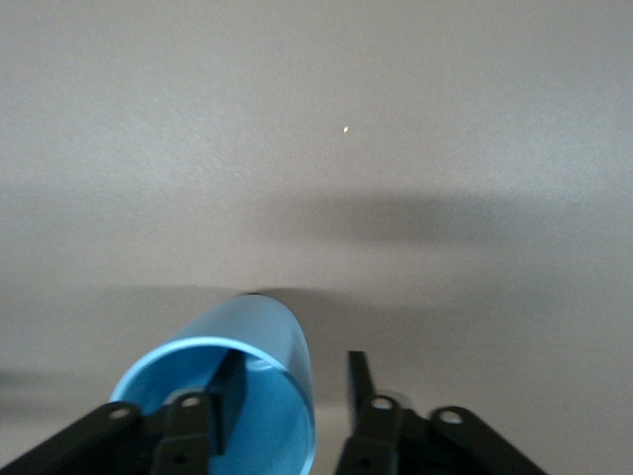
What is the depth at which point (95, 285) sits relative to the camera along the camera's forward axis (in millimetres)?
237

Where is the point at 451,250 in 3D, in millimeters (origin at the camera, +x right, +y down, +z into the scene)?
(83, 6, 241)

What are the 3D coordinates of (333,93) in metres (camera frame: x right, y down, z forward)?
(0.008, -0.087, 0.225)

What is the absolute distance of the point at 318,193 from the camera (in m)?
0.233

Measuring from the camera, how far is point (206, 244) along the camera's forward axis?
23.5cm

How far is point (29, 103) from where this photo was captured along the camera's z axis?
0.721 ft

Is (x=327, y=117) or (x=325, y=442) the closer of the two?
(x=327, y=117)

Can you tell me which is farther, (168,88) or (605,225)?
(605,225)

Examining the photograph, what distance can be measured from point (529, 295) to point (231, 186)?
0.202 m

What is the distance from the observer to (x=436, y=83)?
226 millimetres

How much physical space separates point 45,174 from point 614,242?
355 millimetres

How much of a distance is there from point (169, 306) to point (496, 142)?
226 millimetres

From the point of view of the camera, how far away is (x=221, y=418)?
0.130 m

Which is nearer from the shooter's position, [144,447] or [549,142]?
[144,447]

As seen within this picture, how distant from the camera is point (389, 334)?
0.248 metres

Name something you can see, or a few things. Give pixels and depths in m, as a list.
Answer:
- cup (259, 342): 0.146 m

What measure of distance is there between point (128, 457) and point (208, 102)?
0.606 feet

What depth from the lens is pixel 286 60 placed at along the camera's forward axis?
0.221 meters
